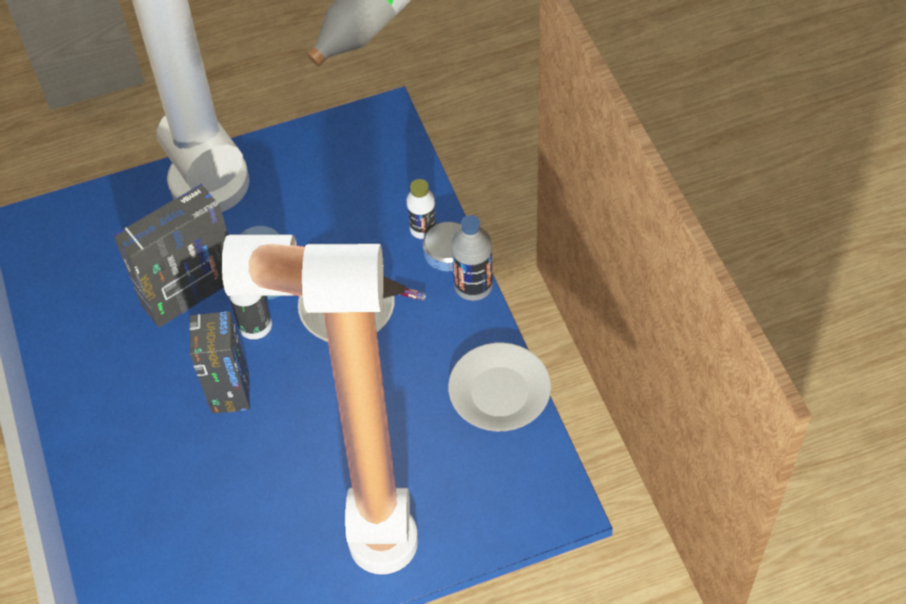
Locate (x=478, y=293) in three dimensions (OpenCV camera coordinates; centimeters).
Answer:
(4.3, -1.3, 236.5)

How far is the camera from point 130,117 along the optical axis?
11.881 ft

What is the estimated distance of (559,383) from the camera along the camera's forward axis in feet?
10.294

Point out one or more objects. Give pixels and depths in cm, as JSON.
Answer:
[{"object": "box", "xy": [219, 361], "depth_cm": 215.2}]

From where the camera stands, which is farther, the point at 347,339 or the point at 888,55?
the point at 888,55

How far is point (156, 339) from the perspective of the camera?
2.361m

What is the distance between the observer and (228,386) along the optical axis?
2213mm

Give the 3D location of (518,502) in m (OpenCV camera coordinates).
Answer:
(0.100, 0.305, 2.170)

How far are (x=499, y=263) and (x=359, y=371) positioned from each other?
5.230 ft

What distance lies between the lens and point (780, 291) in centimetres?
324.9

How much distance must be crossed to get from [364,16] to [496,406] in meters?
0.688

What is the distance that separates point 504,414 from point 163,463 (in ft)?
1.769

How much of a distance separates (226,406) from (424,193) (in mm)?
476

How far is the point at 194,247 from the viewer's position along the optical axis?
90.14 inches

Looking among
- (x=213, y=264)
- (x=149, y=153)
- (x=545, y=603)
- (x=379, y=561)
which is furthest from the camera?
(x=149, y=153)

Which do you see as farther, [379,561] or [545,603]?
[545,603]

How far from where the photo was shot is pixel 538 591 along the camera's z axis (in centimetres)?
287.1

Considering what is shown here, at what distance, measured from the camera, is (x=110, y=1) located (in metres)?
3.434
